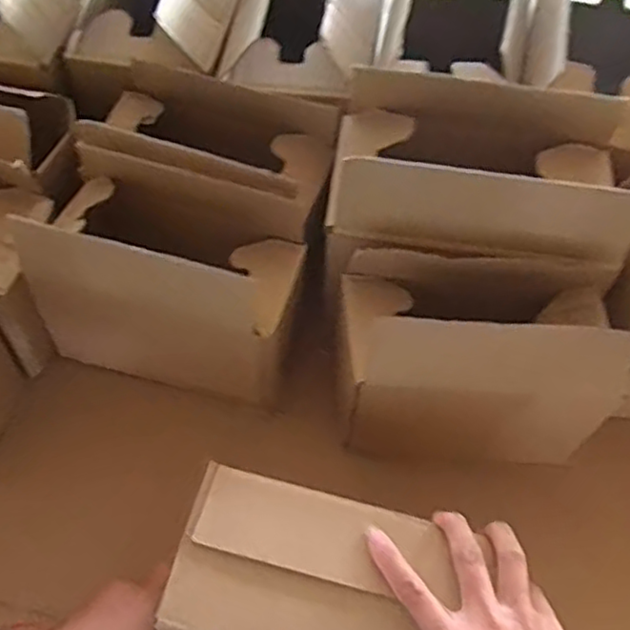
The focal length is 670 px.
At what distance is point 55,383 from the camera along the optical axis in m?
0.624

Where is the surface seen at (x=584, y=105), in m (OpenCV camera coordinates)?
(0.215, -0.167, 0.538)

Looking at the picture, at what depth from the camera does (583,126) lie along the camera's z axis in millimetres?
552

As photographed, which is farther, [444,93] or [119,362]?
[119,362]

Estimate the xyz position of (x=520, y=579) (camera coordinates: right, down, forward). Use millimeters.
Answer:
(118, 152, 383)

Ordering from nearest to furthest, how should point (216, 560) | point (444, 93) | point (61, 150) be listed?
point (216, 560), point (444, 93), point (61, 150)

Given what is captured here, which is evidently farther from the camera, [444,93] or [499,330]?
[444,93]

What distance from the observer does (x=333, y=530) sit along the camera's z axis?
41.5cm

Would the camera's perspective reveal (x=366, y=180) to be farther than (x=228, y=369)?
No

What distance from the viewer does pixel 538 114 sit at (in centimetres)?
54.2

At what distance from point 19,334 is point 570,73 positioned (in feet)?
1.730

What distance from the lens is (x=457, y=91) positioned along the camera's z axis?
0.529m

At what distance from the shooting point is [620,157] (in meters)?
0.581

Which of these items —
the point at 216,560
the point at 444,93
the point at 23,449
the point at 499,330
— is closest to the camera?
the point at 216,560

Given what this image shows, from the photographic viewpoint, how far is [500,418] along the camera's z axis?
51.5 cm

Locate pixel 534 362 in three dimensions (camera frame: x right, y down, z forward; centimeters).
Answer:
(15.6, 3.4, 47.7)

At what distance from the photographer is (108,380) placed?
0.641 meters

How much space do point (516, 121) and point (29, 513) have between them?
58.8 centimetres

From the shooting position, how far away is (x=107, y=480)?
68.5cm

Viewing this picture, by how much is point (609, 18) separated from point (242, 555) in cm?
60.6

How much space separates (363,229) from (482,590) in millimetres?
269

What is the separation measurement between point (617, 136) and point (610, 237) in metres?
0.137

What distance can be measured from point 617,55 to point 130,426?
605 mm
